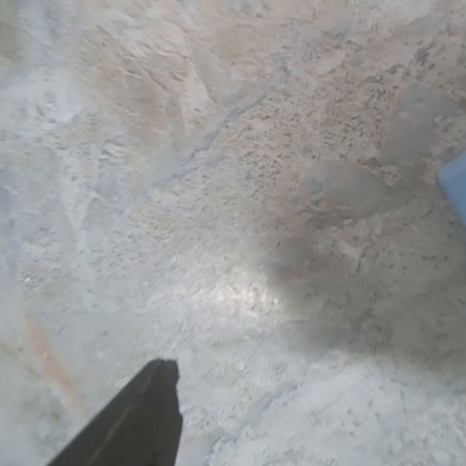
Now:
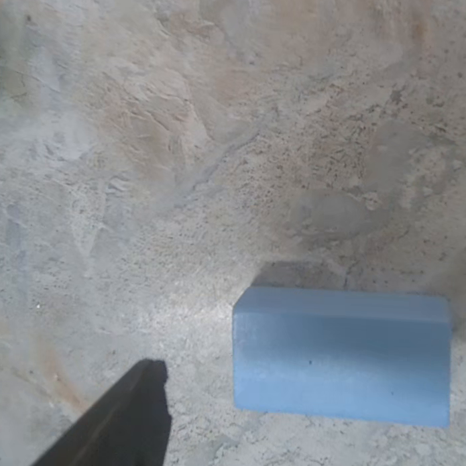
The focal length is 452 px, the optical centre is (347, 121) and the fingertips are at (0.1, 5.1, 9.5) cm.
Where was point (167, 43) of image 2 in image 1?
out of view
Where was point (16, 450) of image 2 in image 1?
[5, 431]
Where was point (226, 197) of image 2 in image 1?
[228, 166]
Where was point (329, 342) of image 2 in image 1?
[338, 334]
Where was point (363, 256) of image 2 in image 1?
[379, 237]
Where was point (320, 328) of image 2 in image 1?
[328, 318]
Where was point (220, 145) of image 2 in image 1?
[222, 108]
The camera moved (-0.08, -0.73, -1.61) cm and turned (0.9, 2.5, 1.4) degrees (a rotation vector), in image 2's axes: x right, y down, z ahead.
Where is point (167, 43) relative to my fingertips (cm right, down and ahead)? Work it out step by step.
Same point in image 1: out of view, so can't triangulate
Estimated depth: about 13.8 cm
Right of the camera: about -5.5 cm
Down from the camera: about -2.2 cm
Offset = (right, down, depth) - fingertips = (-5.5, -2.2, 13.8) - (0.1, 5.1, 9.5) = (-5.6, -7.3, 4.3) cm
Would closing now pinch that exact spot? no
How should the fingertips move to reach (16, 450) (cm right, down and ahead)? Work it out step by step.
Same point in image 1: (5, 431)
Lens distortion: small
Corrected for the turn = (5, 431) rotated by (-0.9, -2.5, -1.4) degrees = (-23, 462)
Disparity in x = -23 - 16 = -39 px
Pixels from centre = -23 - 347 = -370 px
Depth = (focal length * move right - pixels from centre * move ahead) / disparity = (452 * (-0.08) - (-370) * (-1.61)) / (-39) = (-36.16 - 595.7) / (-39) = -631.86 / (-39) = 16.2 cm
Right of the camera: about -11.9 cm
Down from the camera: about 11.0 cm
Offset = (right, down, depth) - fingertips = (-11.9, 11.0, 16.2) - (0.1, 5.1, 9.5) = (-12.0, 5.9, 6.7) cm
Would closing now pinch that exact spot? no
